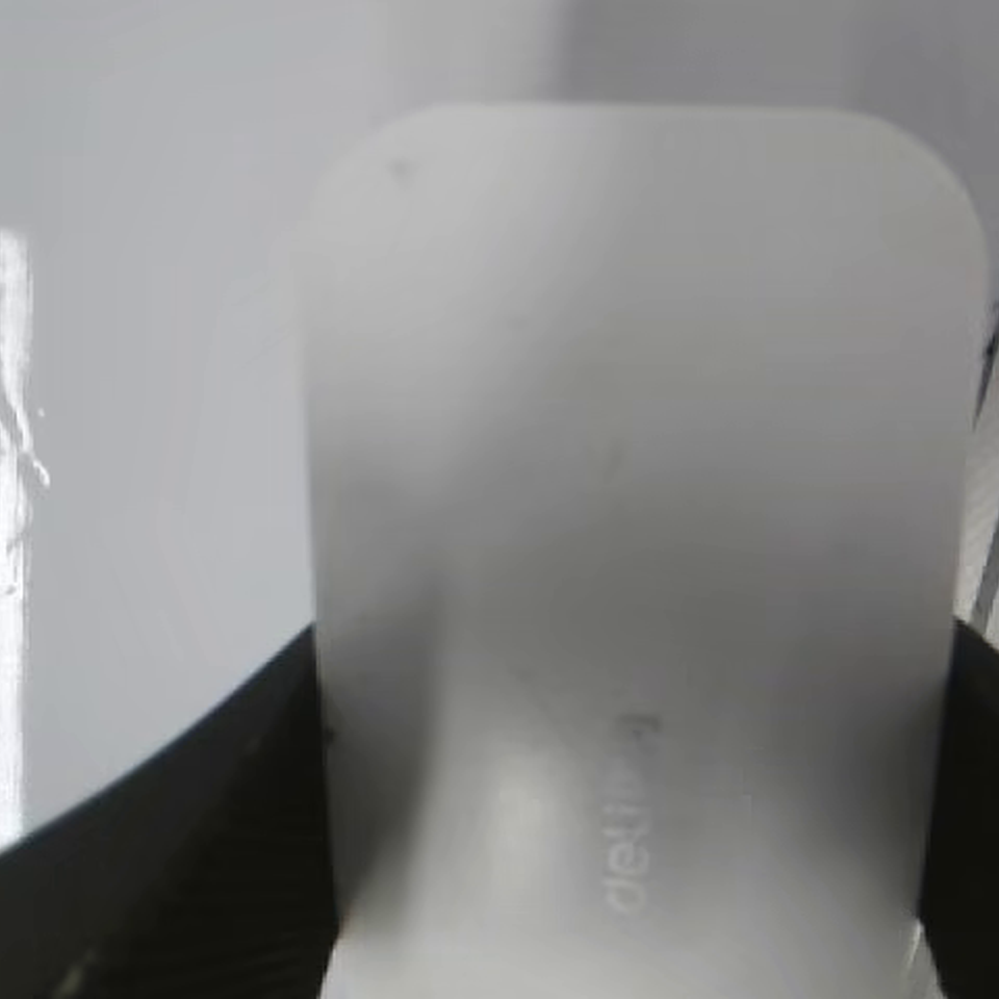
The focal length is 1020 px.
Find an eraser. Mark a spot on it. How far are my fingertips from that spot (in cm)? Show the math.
Where the fingertips would meet: at (627, 676), depth: about 12.1 cm
Eraser: at (633, 479), depth: about 9.5 cm
Ahead = object depth - fingertip depth = 9.5 - 12.1 = -2.6 cm
Right of the fingertips: about 0.1 cm
Down from the fingertips: about -2.4 cm
Total distance = sqrt(ahead^2 + right^2 + down^2) = sqrt((-2.6)^2 + 0.1^2 + (-2.4)^2) = 3.5 cm
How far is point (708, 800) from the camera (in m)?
0.103
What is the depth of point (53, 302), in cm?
21.2
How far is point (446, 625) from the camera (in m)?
0.098
